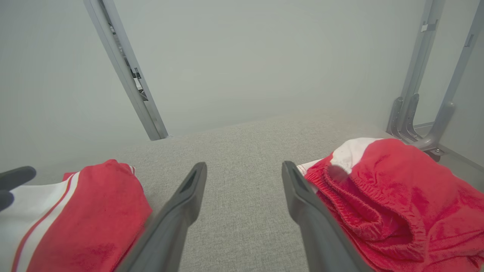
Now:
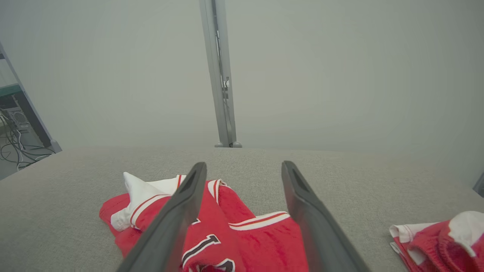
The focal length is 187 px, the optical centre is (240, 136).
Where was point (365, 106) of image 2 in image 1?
[280, 74]
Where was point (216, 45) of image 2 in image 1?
[115, 36]
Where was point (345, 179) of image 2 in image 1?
[258, 141]
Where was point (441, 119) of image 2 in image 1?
[344, 73]
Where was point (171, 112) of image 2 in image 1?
[85, 122]
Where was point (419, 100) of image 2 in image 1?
[323, 60]
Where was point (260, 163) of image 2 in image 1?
[178, 148]
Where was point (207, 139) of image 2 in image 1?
[136, 142]
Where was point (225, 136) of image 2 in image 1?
[155, 134]
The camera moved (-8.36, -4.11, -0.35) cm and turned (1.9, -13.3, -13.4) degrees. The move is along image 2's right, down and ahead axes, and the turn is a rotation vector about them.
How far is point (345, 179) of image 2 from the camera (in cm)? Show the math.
Match in image 1: (258, 141)
Lens distortion: small
With the camera's turn undone = (258, 141) rotated by (-1.9, 13.3, 13.4) degrees = (301, 157)
Disparity in x = 301 - 345 = -44 px
Pixels from centre = 301 - 240 = 61 px
Depth = (focal length * move right - pixels from centre * move ahead) / disparity = (187 * (-8.36) - 61 * (-0.35)) / (-44) = (-1563.32 - (-21.35)) / (-44) = -1541.97 / (-44) = 35.0 cm
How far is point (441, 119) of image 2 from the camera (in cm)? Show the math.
Match in image 1: (344, 73)
Lens distortion: too large to triangulate
Estimated depth ≈ 58.5 cm
